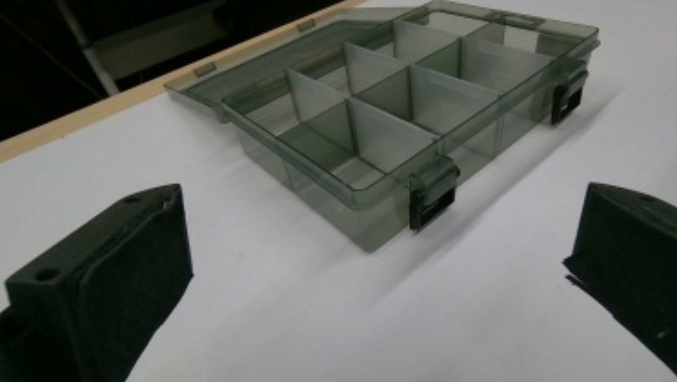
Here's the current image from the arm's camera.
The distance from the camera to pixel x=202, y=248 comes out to 207mm.
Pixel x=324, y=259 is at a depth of 189mm.
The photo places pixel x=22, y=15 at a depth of 1369mm.
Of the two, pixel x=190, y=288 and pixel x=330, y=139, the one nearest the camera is pixel x=190, y=288.
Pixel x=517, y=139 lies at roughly 230mm from the camera.
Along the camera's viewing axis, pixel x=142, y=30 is 1463mm out.
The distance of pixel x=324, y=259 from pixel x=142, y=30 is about 1581mm.
